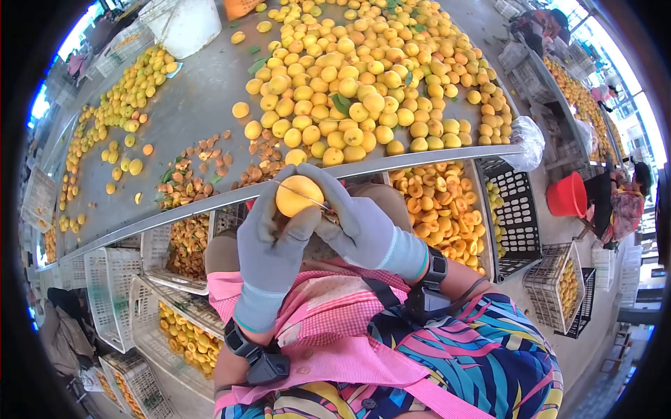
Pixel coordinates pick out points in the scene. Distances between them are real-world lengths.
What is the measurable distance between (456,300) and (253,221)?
0.29 metres

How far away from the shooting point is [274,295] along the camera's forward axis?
199 mm

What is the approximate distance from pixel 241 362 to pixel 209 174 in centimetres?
42.6

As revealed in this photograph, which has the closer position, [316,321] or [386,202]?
[316,321]

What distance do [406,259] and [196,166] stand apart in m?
0.52

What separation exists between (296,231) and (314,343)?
0.520 feet

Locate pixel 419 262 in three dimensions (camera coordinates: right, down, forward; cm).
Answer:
(9.2, 5.6, 25.0)

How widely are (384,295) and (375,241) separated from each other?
16.4cm

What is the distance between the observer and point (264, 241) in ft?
0.63

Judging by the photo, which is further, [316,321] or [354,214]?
[316,321]

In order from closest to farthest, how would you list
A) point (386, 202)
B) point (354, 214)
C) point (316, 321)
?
point (354, 214) → point (316, 321) → point (386, 202)

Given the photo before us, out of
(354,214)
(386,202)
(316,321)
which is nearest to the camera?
(354,214)

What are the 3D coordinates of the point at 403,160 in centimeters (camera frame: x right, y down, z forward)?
(13.8, -13.4, 48.6)

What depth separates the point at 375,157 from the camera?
0.50m

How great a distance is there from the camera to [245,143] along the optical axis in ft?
1.49

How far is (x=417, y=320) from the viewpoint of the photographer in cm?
24.4

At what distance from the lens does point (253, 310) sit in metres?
0.20

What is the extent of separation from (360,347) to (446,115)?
58.6 cm

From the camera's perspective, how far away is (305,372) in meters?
0.19

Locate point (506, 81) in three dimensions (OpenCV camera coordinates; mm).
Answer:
(1482, -1244, 1249)

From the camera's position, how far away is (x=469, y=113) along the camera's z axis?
532 mm

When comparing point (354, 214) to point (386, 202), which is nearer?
point (354, 214)

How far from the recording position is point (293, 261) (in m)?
0.20
